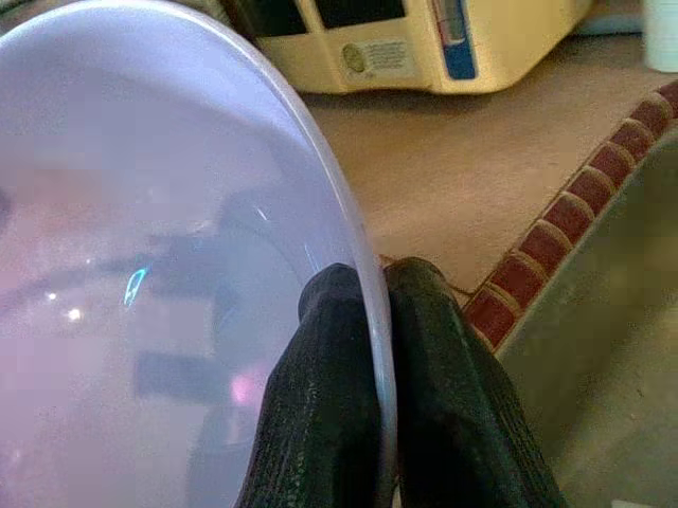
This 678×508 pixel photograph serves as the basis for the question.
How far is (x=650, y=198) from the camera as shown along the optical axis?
0.194 meters

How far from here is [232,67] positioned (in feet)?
0.258

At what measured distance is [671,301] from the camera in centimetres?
23.6

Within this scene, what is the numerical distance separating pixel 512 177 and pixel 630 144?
52 millimetres

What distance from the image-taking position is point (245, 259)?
119 mm

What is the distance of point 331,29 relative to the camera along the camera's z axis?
262 mm

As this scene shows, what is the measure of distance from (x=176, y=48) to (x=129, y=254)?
0.068m

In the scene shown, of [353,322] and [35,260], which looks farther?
[35,260]

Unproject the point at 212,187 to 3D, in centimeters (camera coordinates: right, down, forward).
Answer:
(-3.5, -1.6, 11.5)

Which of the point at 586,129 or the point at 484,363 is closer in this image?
the point at 484,363

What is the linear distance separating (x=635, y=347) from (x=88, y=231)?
270mm

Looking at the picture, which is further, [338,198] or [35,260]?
[35,260]

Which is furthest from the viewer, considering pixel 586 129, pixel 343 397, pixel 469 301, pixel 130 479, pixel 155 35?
pixel 586 129

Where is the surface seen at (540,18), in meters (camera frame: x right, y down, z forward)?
(0.100, -0.114, 0.211)

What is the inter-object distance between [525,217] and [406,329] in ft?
0.434

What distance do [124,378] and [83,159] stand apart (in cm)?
6.3

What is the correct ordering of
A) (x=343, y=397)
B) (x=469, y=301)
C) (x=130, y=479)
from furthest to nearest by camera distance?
(x=469, y=301), (x=130, y=479), (x=343, y=397)

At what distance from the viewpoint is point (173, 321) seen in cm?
12.5

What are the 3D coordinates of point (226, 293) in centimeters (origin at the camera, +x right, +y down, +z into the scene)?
(-3.3, 1.3, 12.1)

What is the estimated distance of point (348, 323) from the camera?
6.6cm

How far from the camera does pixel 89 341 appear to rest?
12.6 centimetres

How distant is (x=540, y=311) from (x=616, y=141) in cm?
9.1

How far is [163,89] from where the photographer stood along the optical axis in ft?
0.317
